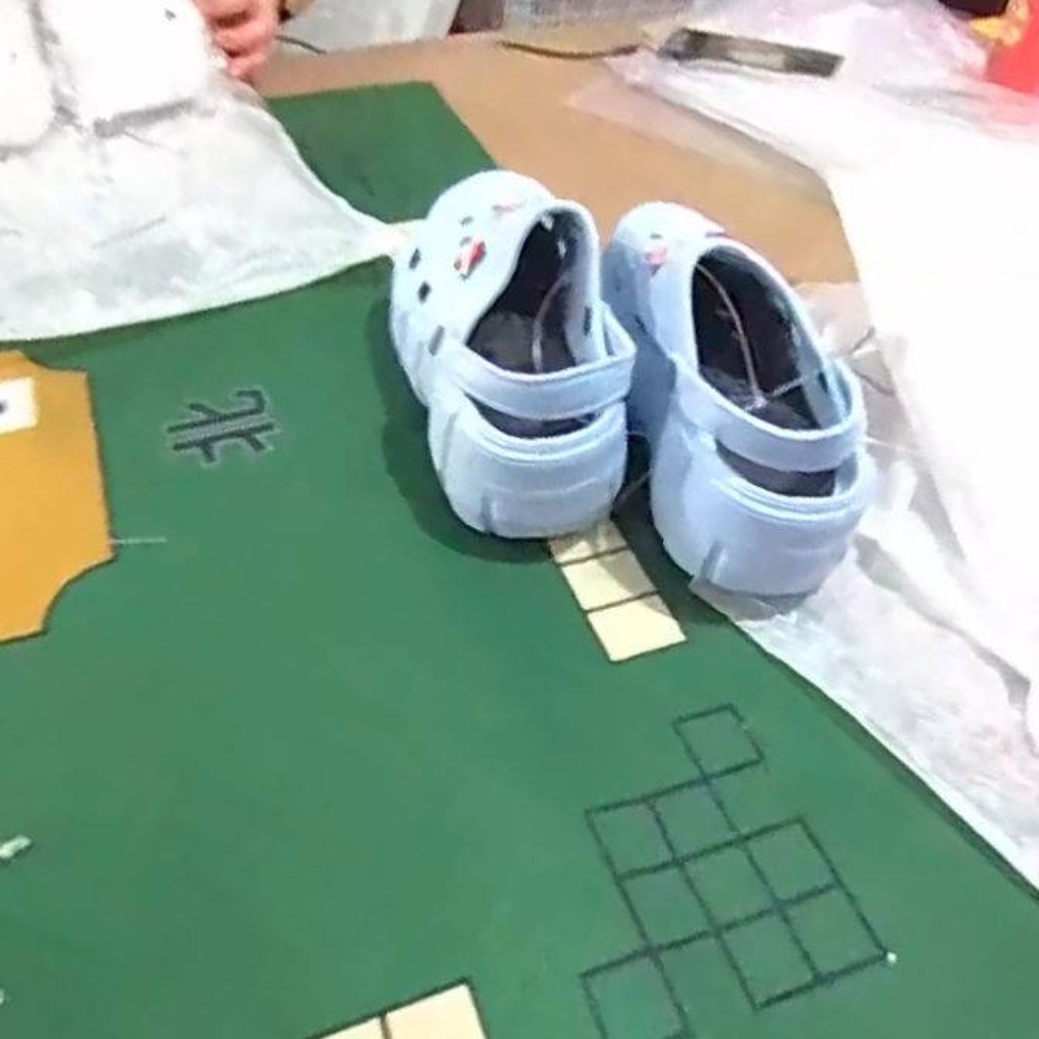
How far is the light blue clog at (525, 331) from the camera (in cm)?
52.1
